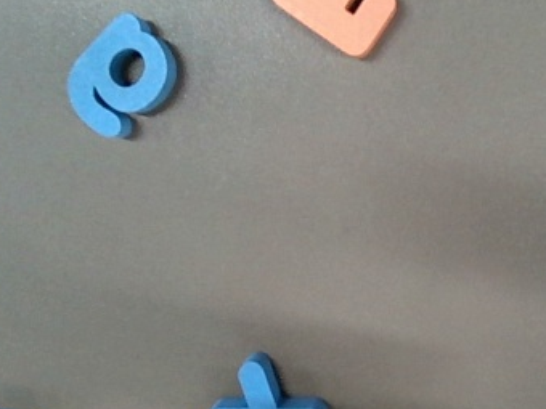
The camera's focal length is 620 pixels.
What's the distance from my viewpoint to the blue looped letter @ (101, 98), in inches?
7.3 in
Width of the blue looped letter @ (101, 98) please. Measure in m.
0.034 m
